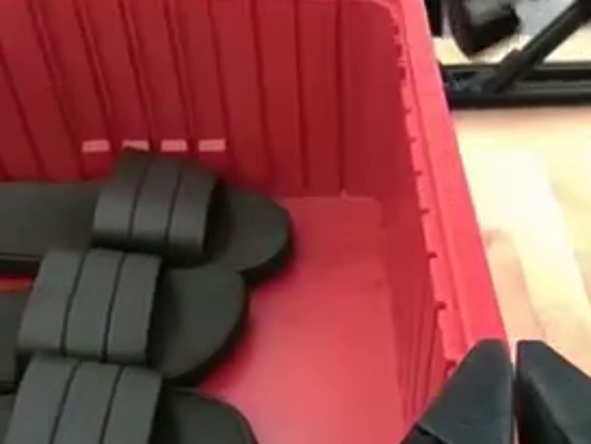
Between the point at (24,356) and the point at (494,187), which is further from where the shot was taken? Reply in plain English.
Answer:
The point at (494,187) is further away.
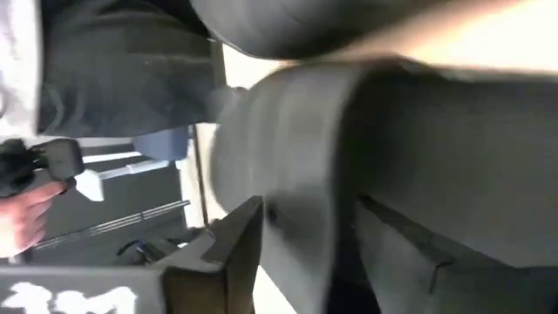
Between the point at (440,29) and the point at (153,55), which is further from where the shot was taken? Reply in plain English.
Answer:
The point at (153,55) is further away.
